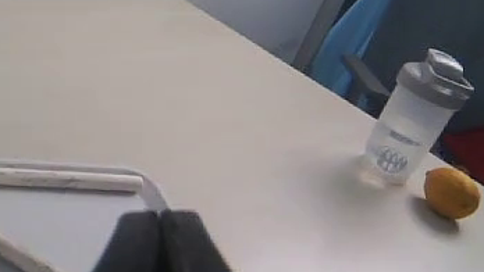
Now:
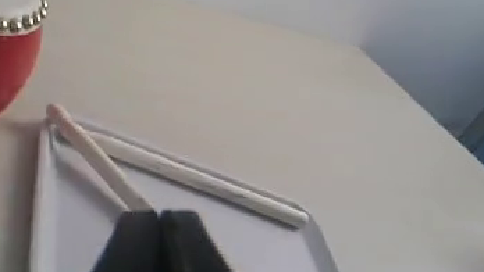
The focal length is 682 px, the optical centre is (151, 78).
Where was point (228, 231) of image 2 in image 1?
[67, 215]
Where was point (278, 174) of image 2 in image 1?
[112, 145]
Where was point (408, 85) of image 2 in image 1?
[239, 19]
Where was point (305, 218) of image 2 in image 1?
[140, 181]
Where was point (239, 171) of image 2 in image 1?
[71, 155]
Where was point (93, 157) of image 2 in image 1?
out of view
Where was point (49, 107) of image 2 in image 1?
out of view
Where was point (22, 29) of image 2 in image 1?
out of view
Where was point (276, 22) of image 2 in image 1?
out of view
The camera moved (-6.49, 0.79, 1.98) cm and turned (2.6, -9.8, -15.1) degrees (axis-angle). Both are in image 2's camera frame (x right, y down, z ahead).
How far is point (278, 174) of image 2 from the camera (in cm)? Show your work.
In image 1: (112, 145)
Lens distortion: small
With the camera's turn undone = (112, 145) rotated by (-2.6, 9.8, 15.1) degrees = (207, 179)
Disparity in x = 207 − 278 = -71 px
Pixels from centre = 207 − 151 = 56 px
Depth = (focal length × move right − pixels from centre × move ahead) ÷ disparity = (682 × (-6.49) − 56 × 1.98) ÷ (-71) = (-4426.18 − 110.88) ÷ (-71) = -4537.06 ÷ (-71) = 63.9 cm
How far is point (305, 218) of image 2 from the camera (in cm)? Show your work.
In image 1: (140, 181)
Lens distortion: small
With the camera's turn undone = (140, 181) rotated by (-2.6, 9.8, 15.1) degrees = (225, 223)
Disparity in x = 225 − 305 = -80 px
Pixels from centre = 225 − 151 = 74 px
Depth = (focal length × move right − pixels from centre × move ahead) ÷ disparity = (682 × (-6.49) − 74 × 1.98) ÷ (-80) = (-4426.18 − 146.52) ÷ (-80) = -4572.7 ÷ (-80) = 57.2 cm
